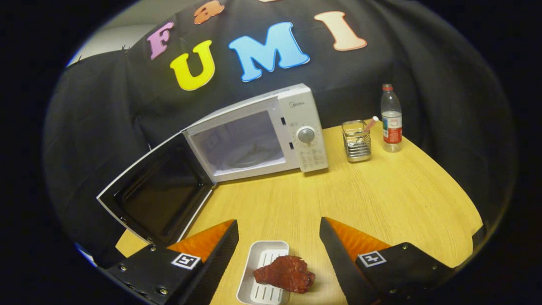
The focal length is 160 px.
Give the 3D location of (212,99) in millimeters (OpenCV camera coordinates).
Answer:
(-321, -330, 801)

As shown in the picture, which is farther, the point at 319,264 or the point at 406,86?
the point at 406,86

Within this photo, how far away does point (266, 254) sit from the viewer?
0.781ft

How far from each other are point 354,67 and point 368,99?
0.575 ft

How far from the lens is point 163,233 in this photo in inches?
11.16

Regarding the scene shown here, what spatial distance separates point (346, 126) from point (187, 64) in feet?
3.013

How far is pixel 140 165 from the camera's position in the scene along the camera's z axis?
29.1cm

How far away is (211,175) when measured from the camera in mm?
527

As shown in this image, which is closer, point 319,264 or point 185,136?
point 319,264

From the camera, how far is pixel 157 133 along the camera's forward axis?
0.916m

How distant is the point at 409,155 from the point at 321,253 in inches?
15.06

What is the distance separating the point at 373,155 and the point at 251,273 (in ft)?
1.469

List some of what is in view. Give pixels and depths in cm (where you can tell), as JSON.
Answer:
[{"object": "red meat", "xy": [284, 274]}, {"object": "clear plastic water bottle", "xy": [391, 118]}, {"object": "pale pink-tipped stick", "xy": [371, 124], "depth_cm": 32.3}, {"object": "small square wire-mesh metal holder", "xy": [356, 141]}, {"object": "microwave", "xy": [255, 136]}, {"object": "light wood-grain desk", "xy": [379, 196], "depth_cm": 27.3}]

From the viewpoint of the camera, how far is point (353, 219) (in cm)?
25.3

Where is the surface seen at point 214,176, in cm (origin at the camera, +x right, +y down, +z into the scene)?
(-19.3, 9.0, 52.6)

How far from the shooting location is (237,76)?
0.724m

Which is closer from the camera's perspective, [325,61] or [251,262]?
[251,262]

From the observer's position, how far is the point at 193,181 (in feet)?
1.509
